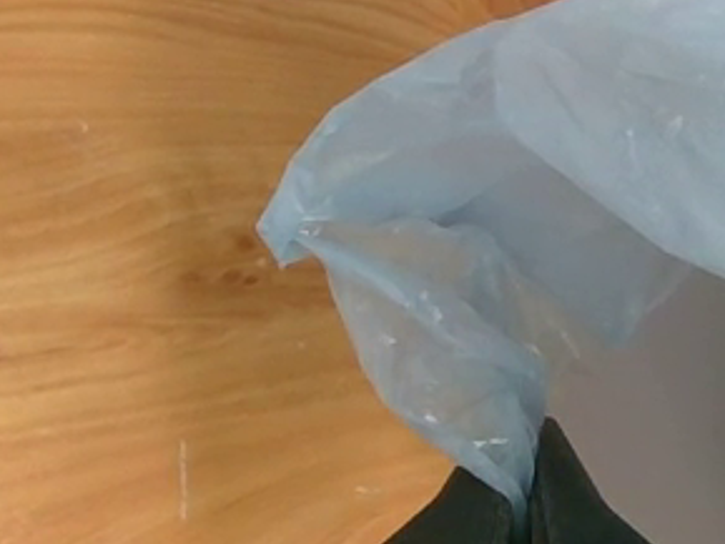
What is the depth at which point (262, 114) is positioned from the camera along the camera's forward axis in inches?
13.57

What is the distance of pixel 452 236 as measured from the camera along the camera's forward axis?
0.433ft

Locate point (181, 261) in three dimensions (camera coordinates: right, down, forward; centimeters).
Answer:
(-5.2, -0.3, 33.5)

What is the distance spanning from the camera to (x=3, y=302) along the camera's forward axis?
12.70 inches

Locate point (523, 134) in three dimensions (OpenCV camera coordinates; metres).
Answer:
(0.020, -0.017, 0.132)

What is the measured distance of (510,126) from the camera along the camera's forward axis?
5.20 inches

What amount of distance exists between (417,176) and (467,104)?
1.1 cm

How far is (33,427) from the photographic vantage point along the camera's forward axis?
1.053ft

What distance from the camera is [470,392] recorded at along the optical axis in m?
0.122

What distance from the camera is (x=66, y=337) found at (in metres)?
0.325

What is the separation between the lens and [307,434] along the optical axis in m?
0.339

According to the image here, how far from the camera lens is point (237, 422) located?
0.334 m

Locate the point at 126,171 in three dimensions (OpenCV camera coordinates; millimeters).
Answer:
(-67, -29, 333)
